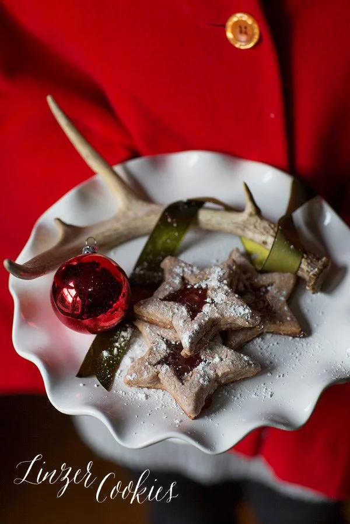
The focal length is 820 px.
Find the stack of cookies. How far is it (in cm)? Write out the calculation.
Location: (206, 326)
Edges: (131, 385), (289, 273)
Size in pixels = sqrt((289 - 131)**2 + (385 - 273)**2) = 194 px
True size ~ 12.5 cm
Depth = focal length * true size / size in pixels = 820 * 12.5 / 194 = 52.8 cm
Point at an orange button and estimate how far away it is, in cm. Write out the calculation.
Location: (242, 31)
Edges: (234, 14), (251, 46)
Size in pixels = sqrt((251 - 234)**2 + (46 - 14)**2) = 36 px
True size ~ 2.4 cm
Depth = focal length * true size / size in pixels = 820 * 2.4 / 36 = 54.7 cm
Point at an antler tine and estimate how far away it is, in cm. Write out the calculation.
Location: (93, 156)
Edges: (46, 98), (130, 203)
Size in pixels = sqrt((130 - 46)**2 + (203 - 98)**2) = 134 px
True size ~ 10.0 cm
Depth = focal length * true size / size in pixels = 820 * 10.0 / 134 = 61.2 cm
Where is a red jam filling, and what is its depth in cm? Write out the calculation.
Location: (189, 298)
Edges: (167, 294), (205, 302)
Size in pixels = sqrt((205 - 167)**2 + (302 - 294)**2) = 39 px
True size ~ 2.5 cm
Depth = focal length * true size / size in pixels = 820 * 2.5 / 39 = 52.6 cm
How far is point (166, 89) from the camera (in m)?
0.613
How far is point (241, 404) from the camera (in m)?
0.507
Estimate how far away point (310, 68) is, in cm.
57.8
